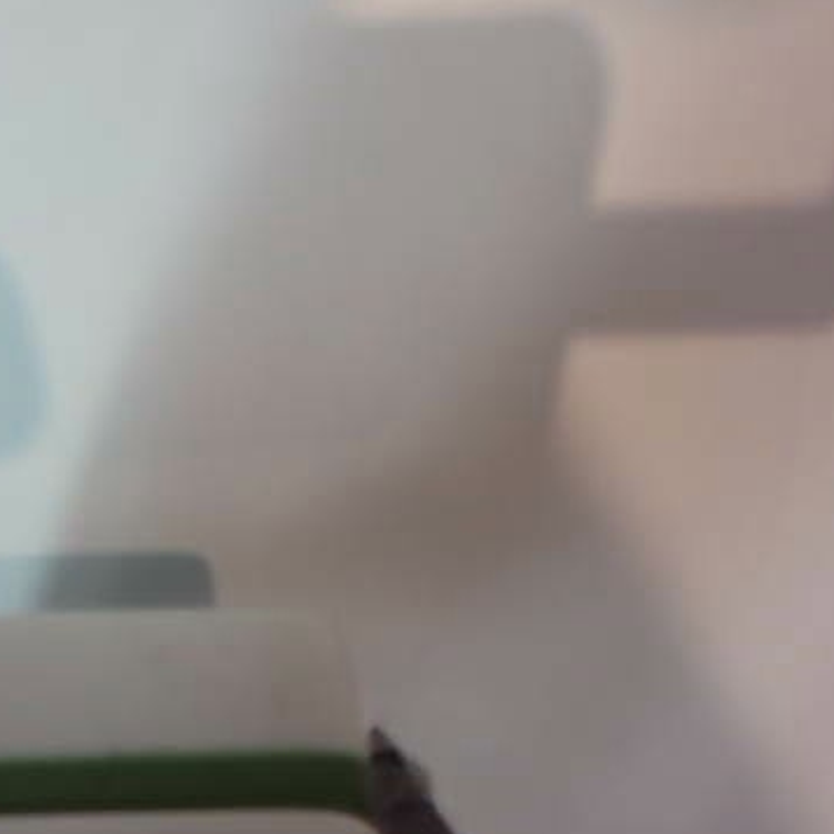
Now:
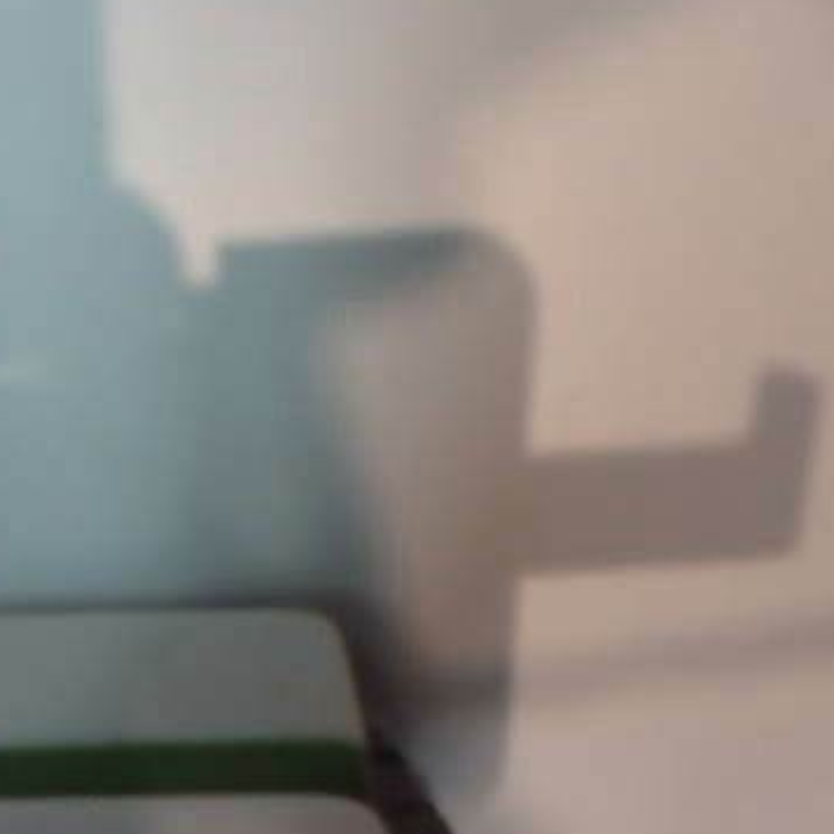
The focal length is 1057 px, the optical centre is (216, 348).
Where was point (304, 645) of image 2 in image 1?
moved
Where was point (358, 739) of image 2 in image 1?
on the gripper
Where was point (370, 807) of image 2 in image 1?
on the gripper
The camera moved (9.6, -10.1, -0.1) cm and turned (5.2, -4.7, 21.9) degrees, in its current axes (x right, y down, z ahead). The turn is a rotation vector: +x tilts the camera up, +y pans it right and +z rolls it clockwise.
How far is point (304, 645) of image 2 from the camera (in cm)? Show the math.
In image 1: it moved, so can't triangulate
Depth ≈ 9.8 cm
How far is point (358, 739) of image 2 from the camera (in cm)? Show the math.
In image 1: it moves with the camera, so can't triangulate
Depth ≈ 8.8 cm
